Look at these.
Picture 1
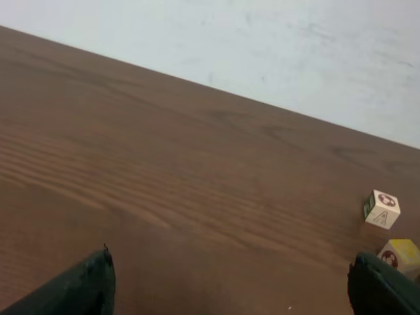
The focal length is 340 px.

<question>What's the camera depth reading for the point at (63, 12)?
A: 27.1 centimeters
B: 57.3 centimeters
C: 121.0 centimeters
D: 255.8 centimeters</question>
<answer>B</answer>
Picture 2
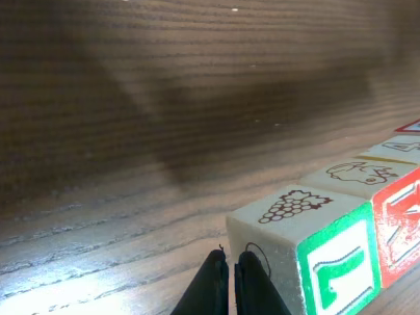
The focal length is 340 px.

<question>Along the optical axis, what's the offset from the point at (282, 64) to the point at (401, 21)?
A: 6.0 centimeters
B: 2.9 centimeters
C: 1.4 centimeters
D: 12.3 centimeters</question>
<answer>A</answer>
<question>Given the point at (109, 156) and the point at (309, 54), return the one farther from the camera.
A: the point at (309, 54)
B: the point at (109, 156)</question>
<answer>A</answer>
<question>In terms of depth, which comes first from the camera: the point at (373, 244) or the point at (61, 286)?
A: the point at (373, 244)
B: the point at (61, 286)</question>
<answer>A</answer>
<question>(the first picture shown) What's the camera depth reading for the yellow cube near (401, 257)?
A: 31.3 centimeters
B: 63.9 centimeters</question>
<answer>A</answer>
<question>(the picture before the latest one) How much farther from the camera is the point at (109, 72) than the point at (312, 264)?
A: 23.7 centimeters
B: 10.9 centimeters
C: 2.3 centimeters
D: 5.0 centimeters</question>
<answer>A</answer>
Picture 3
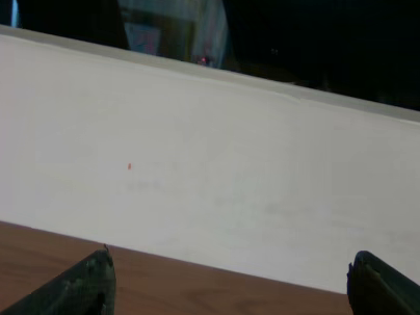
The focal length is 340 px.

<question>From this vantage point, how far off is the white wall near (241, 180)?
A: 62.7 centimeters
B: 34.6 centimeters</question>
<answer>A</answer>
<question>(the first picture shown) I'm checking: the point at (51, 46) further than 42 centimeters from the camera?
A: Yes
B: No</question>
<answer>A</answer>
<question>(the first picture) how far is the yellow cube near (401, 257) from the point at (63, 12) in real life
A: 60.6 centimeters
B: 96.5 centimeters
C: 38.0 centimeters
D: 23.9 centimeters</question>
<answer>A</answer>
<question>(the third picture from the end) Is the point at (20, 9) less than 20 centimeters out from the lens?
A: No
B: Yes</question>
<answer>A</answer>
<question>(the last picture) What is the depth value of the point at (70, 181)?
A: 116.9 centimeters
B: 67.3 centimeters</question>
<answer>B</answer>
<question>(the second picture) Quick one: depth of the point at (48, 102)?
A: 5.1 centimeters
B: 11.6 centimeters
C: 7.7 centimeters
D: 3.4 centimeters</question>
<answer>B</answer>
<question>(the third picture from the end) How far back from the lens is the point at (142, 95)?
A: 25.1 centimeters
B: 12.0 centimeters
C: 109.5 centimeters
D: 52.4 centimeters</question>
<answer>D</answer>
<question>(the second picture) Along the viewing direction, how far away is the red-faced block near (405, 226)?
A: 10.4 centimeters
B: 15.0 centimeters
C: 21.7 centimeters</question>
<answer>A</answer>
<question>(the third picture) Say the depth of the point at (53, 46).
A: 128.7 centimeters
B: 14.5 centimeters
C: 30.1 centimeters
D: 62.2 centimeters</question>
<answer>D</answer>
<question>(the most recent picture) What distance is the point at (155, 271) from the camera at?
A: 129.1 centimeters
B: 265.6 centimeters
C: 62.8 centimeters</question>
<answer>C</answer>
